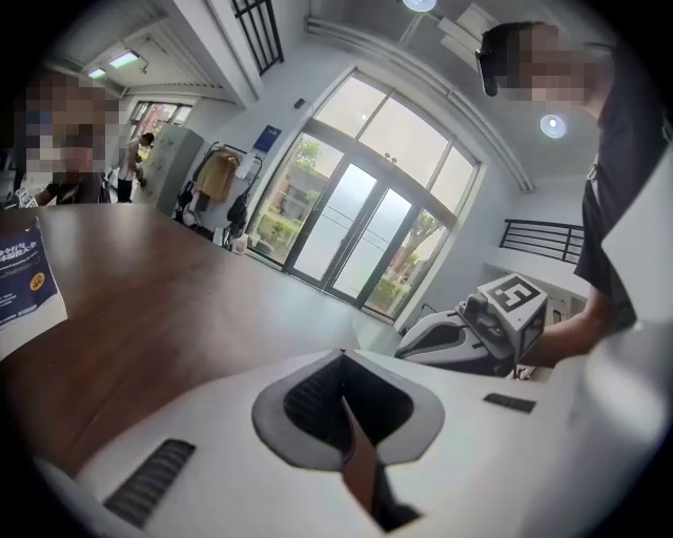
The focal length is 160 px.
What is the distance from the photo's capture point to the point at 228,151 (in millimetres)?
1818

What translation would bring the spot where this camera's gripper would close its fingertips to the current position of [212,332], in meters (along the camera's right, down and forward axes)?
(-0.267, 0.067, 0.151)

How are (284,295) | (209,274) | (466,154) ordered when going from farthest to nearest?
(466,154)
(284,295)
(209,274)

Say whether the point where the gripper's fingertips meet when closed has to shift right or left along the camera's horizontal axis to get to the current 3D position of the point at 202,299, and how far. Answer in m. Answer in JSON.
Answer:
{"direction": "left", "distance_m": 0.346}

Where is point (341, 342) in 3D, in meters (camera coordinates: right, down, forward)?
(0.000, 0.228, 0.503)

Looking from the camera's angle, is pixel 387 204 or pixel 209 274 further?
pixel 387 204

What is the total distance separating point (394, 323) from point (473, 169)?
4121 millimetres

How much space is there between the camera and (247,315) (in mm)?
372

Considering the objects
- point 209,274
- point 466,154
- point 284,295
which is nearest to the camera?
point 209,274

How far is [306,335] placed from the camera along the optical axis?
17.18 inches

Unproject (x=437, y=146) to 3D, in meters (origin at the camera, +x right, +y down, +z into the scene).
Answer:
(2.072, -2.724, 2.575)

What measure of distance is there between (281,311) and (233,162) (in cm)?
276.2

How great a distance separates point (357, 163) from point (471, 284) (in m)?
3.57

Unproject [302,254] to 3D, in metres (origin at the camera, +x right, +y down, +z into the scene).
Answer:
(-0.731, -0.348, 2.940)

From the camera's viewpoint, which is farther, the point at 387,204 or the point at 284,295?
the point at 387,204

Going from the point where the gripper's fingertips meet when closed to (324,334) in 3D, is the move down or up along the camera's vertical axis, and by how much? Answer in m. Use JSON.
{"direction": "down", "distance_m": 0.145}

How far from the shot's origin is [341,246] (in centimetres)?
296.7

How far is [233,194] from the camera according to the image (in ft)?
7.24

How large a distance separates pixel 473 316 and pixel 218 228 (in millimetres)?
2762

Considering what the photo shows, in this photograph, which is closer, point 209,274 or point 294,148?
point 209,274

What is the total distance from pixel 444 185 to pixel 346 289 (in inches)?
120.48

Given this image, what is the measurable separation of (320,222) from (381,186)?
133.0 centimetres

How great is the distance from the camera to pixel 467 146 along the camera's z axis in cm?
250.1

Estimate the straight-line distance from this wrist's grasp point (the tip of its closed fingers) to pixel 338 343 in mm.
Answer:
414

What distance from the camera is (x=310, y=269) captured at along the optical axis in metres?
3.03

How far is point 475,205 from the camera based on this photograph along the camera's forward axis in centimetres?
265.2

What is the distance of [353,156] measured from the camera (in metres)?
2.53
